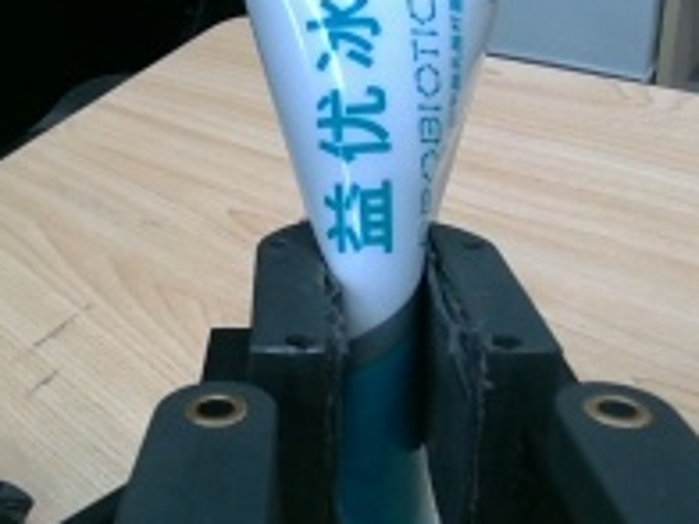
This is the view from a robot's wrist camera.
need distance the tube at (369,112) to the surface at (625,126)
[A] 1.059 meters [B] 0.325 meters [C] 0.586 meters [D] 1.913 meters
B
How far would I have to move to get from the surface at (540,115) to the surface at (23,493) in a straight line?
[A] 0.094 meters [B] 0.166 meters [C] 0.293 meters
C
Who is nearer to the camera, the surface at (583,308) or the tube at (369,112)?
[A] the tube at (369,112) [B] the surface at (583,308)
A
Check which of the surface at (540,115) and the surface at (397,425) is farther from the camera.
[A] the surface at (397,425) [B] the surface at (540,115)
B
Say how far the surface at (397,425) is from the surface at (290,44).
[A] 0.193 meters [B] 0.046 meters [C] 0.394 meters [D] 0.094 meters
B
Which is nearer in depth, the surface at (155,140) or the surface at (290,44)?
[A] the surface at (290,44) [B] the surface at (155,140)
A
